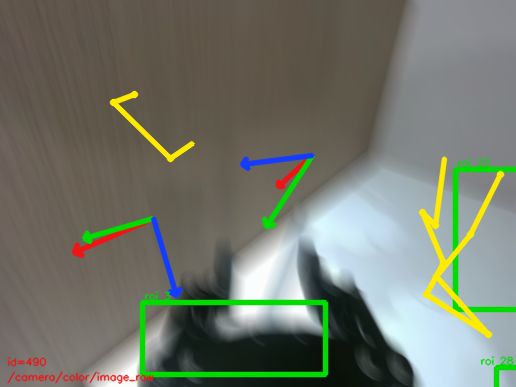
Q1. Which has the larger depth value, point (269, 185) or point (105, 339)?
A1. Point (269, 185)

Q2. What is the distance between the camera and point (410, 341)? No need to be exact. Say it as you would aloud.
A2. Thirty-six centimetres

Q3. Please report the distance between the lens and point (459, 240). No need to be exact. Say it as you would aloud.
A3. Fifty-one centimetres

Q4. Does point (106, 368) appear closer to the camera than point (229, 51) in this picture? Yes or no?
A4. No

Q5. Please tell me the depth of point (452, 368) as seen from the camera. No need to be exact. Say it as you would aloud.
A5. Thirty-three centimetres

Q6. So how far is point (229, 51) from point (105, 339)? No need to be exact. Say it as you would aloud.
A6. Thirty centimetres

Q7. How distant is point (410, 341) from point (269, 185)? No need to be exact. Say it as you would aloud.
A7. Twenty-five centimetres

